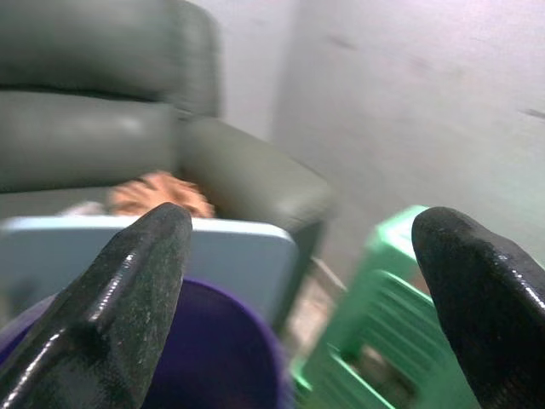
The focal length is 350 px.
- I need to know which is nearer the camera, the spot at (140, 229) or the spot at (119, 151). Tell me briefly.
- The spot at (140, 229) is closer.
- distance from the spot at (514, 46) to the spot at (119, 151)? Tell me briefly.
- They're about 964 millimeters apart.
- Camera-to-spot at (77, 187) range? Tell me briefly.
- About 884 millimeters.
